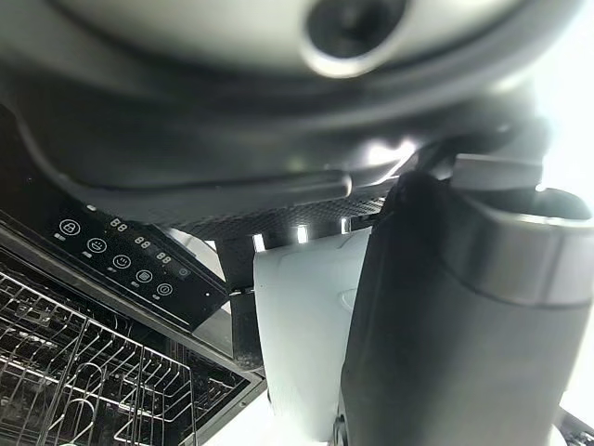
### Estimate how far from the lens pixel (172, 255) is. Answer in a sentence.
I'd say 0.314m.

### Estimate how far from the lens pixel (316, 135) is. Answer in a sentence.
I'd say 0.056m.

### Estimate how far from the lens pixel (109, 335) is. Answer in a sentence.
I'd say 0.400m.

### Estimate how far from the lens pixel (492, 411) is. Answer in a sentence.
I'd say 0.055m.

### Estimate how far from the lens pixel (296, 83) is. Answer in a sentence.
I'd say 0.050m.

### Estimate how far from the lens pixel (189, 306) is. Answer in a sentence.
I'd say 0.350m.

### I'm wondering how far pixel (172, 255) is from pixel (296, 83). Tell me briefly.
Looks like 0.308m.

